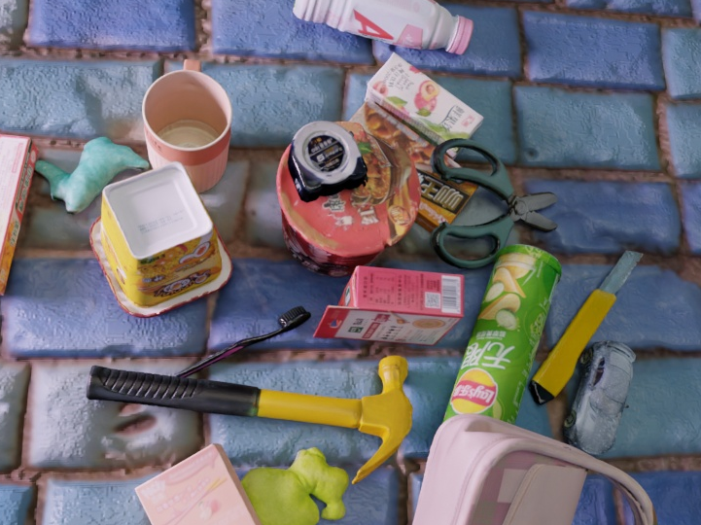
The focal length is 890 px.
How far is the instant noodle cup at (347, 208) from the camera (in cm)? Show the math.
Edges: (348, 121), (348, 274)
Physical span across the line of sight ≈ 15.2 cm
Apparent span = 274 − 121 = 153 px
Depth = focal length × physical span ÷ apparent span = 890 × 15.2 ÷ 153 = 88.4 cm
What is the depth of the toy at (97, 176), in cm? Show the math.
Edges: (52, 198), (130, 147)
Physical span across the line of sight ≈ 9.2 cm
Apparent span = √((130 − 52)² + (198 − 147)²) = 93 px
Depth = focal length × physical span ÷ apparent span = 890 × 9.2 ÷ 93 = 88.0 cm
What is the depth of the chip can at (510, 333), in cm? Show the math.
Edges: (536, 247), (481, 414)
Physical span across the line of sight ≈ 17.6 cm
Apparent span = √((536 − 481)² + (414 − 247)²) = 176 px
Depth = focal length × physical span ÷ apparent span = 890 × 17.6 ÷ 176 = 89.0 cm
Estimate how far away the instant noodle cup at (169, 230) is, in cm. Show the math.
Edges: (127, 177), (185, 304)
Physical span across the line of sight ≈ 12.9 cm
Apparent span = √((185 − 127)² + (304 − 177)²) = 140 px
Depth = focal length × physical span ÷ apparent span = 890 × 12.9 ÷ 140 = 82.0 cm
